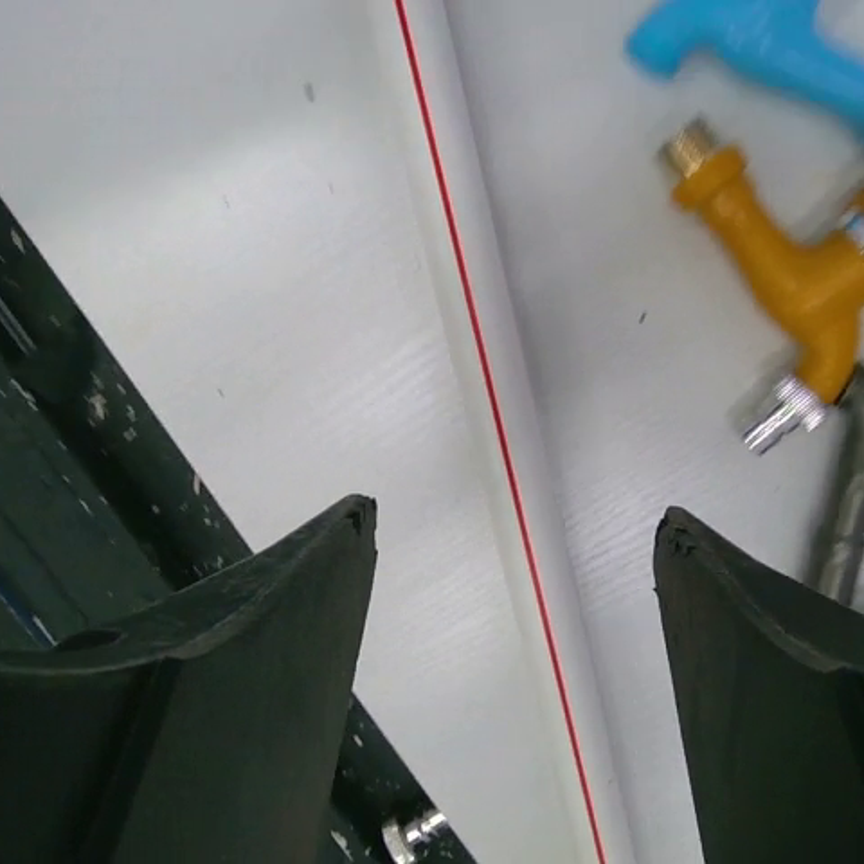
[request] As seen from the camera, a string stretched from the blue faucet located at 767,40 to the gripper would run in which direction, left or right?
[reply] left
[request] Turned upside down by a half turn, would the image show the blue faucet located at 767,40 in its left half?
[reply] yes
